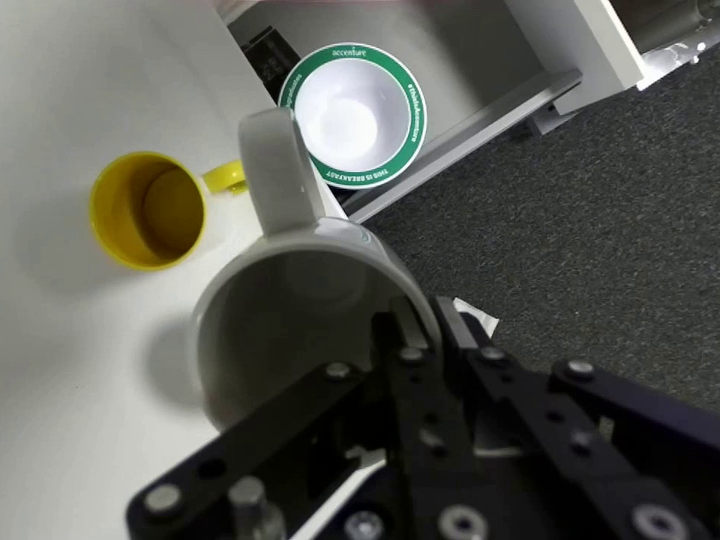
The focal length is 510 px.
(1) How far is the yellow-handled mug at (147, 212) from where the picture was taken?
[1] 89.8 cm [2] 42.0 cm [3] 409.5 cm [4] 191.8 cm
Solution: [2]
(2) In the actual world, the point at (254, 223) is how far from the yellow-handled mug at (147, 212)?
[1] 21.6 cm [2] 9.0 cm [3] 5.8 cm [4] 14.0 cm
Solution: [2]
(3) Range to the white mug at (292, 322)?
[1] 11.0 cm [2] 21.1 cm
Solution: [2]
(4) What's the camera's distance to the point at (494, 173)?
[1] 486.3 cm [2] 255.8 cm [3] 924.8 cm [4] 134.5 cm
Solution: [4]
